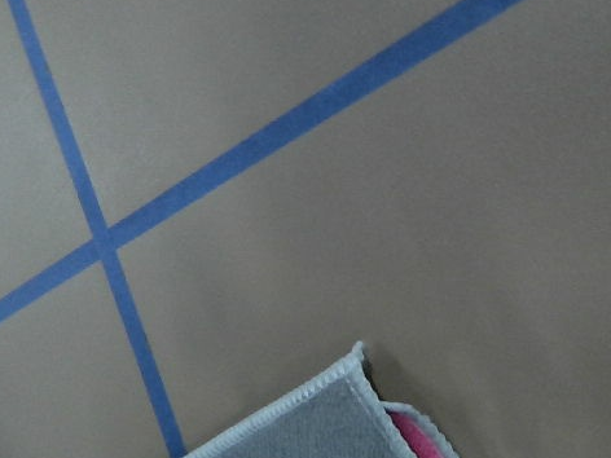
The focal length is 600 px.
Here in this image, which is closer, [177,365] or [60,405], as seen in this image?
[177,365]

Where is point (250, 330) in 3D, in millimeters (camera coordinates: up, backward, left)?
(-38, -226, 21)

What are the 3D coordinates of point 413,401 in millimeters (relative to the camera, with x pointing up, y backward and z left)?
(-57, -194, -36)

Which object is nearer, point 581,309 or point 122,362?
point 581,309

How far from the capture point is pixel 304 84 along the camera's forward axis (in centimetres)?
20.9

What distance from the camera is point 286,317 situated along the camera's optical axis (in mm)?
217

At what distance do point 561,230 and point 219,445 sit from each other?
0.494ft

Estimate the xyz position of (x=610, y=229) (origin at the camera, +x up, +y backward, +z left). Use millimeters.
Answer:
(0, -162, -85)

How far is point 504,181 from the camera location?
176 millimetres

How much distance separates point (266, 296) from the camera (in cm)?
22.2

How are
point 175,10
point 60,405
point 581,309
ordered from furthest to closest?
point 60,405, point 175,10, point 581,309

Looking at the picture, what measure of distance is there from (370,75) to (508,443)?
124 millimetres

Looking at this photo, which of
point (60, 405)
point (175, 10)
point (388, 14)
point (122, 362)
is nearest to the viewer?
point (388, 14)

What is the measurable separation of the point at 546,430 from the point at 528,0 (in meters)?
0.126

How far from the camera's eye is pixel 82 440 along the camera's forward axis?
0.911ft

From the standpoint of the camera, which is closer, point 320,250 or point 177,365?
point 320,250

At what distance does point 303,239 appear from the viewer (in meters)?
0.212

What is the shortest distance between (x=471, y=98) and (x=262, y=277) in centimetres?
9.8

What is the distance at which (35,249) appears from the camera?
28.6 centimetres

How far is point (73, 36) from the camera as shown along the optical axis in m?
0.266

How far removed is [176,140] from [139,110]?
0.023 metres

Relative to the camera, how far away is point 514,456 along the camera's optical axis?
0.584 ft

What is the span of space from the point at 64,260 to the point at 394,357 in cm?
16.2
